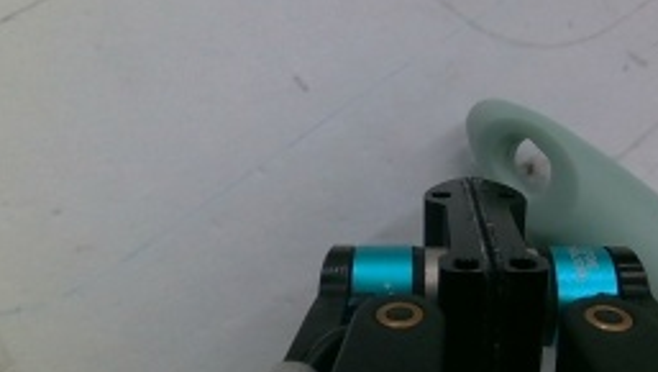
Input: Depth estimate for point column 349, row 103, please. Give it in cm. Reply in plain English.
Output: It's roughly 13.1 centimeters from the lens.
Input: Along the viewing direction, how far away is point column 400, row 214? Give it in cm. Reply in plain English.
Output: It's about 11.7 centimeters away.
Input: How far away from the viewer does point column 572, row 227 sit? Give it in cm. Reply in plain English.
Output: About 8.9 centimeters from the camera.
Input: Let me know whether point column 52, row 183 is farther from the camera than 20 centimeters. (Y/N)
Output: N.
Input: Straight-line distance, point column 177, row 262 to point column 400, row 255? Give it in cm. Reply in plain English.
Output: About 5.8 centimeters.
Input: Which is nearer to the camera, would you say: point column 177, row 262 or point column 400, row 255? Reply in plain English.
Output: Should be point column 400, row 255.
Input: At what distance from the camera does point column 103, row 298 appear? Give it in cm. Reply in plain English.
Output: The depth is 11.8 centimeters.
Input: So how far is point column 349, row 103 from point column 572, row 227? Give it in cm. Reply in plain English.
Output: I'd say 6.1 centimeters.
